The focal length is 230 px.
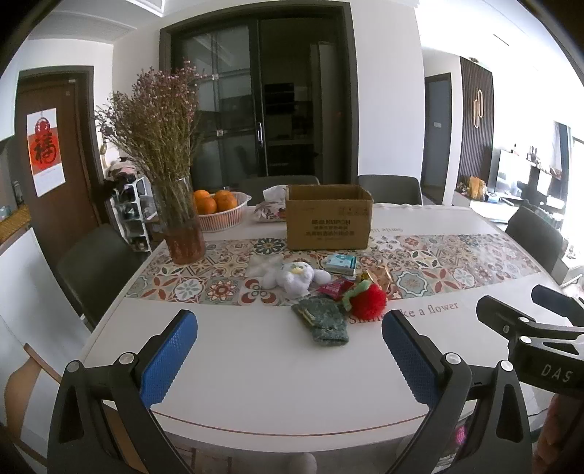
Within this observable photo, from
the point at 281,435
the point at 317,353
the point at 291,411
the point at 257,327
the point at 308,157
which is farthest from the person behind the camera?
the point at 308,157

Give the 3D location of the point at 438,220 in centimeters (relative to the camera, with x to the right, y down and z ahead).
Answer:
(64.0, -11.7, 80.5)

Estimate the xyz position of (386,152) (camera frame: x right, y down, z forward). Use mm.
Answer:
(764, -748, 1537)

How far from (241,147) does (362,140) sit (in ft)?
3.148

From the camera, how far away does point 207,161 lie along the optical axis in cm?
174.2

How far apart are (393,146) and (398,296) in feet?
4.896

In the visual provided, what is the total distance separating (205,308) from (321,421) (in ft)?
1.121

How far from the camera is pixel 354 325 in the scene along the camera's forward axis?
1.365ft

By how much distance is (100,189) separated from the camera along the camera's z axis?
55.24 inches

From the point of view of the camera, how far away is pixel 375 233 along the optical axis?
722mm

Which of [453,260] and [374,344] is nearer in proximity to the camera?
[374,344]

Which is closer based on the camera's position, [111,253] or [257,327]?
[257,327]

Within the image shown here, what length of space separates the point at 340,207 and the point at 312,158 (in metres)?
1.482

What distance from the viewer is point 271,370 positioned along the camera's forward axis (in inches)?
13.47

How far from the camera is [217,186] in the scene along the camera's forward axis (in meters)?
1.860

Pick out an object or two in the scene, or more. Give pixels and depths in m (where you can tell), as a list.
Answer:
- green knitted pouch (323, 321)
- red wrapper (334, 288)
- white plush toy (294, 278): 0.486 m
- white table (256, 365): 0.353 m
- open cardboard box (329, 217): 0.552 m
- small teal packet (341, 263)

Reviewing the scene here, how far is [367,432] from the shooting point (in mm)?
232

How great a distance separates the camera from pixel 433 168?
9.433 feet
